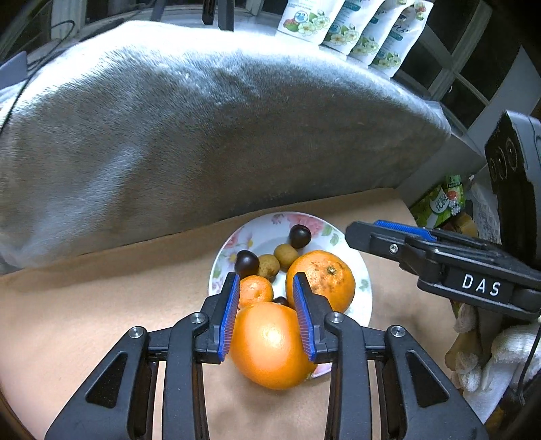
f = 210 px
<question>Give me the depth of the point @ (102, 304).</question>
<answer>about 15.0 cm</answer>
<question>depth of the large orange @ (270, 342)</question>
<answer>about 11.1 cm</answer>
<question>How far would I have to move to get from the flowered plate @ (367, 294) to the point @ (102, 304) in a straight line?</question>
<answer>about 29.1 cm</answer>
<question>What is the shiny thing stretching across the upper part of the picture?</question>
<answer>It is a large, rounded object with a silvery-grey covering.</answer>
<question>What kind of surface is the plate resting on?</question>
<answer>A plain, light tan surface.</answer>
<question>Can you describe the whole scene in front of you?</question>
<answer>A plate of round, fruit-like items in orange, brown and dark colours sits on a tan surface, with black gripper fingers reaching in from below. Behind it is a big silvery padded shape, and some white and green packets stand at the top. On the right there is a black robotic device with a whitish fabric item near it.</answer>
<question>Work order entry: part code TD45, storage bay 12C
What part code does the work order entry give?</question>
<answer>The part code given is TD45.</answer>
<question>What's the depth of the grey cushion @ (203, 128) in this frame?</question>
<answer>about 10.8 cm</answer>
